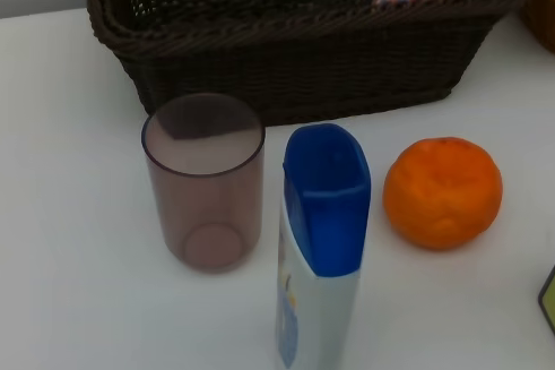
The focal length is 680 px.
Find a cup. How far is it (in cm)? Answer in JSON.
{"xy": [202, 140], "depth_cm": 42.5}
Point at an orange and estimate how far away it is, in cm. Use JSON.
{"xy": [443, 186], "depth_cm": 42.4}
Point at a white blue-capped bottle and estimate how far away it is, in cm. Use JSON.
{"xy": [328, 187], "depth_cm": 26.7}
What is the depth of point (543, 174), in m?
0.497
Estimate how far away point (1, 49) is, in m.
0.581
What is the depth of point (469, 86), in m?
0.555
